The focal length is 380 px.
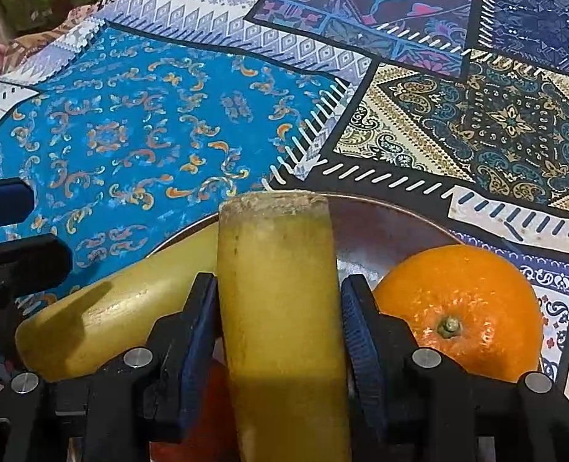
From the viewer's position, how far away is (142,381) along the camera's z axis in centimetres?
7.4

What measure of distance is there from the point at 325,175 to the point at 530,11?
309mm

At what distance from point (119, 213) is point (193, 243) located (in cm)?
7.8

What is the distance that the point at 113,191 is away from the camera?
209 millimetres

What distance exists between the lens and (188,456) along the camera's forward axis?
4.38 inches

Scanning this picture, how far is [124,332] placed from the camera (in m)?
0.129

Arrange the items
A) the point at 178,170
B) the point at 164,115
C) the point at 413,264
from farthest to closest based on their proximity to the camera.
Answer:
the point at 164,115 → the point at 178,170 → the point at 413,264

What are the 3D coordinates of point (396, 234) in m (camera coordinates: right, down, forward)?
(0.048, 0.002, 0.161)

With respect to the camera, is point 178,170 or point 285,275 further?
point 178,170

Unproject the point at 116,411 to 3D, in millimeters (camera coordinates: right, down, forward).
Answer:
(-32, 36, 63)

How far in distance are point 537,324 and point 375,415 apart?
0.216ft

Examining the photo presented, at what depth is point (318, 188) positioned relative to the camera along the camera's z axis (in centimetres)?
21.7

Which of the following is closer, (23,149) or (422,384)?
(422,384)

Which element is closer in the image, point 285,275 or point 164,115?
point 285,275

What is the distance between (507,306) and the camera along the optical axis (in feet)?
0.329

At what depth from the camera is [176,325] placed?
0.309 feet

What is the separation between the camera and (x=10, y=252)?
0.090 m

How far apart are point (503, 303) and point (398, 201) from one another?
0.352 ft

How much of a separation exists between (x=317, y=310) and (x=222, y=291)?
2.9cm

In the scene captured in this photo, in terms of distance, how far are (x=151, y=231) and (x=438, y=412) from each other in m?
0.166

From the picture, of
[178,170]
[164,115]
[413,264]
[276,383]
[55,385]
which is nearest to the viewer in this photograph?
[55,385]

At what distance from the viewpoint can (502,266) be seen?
0.109 metres

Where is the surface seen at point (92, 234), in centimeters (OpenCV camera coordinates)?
(-10.6, 0.4, 19.3)
